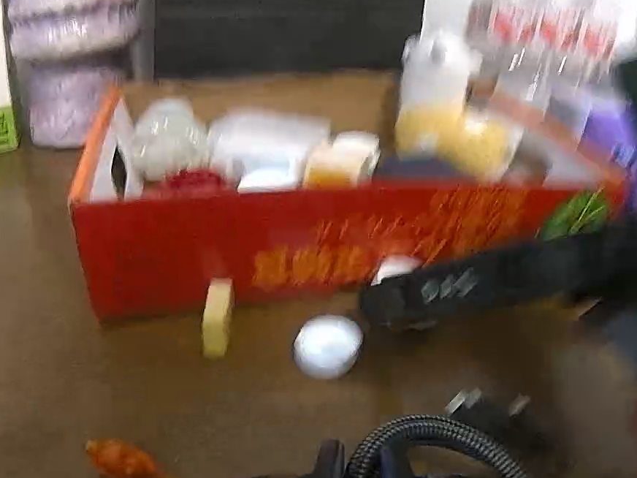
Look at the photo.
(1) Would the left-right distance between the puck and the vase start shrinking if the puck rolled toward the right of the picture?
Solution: No
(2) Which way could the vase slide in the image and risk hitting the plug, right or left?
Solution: Right
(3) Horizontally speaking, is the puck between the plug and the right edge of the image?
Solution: No
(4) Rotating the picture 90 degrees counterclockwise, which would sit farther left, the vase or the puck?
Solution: The vase
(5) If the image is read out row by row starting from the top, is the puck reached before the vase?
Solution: No
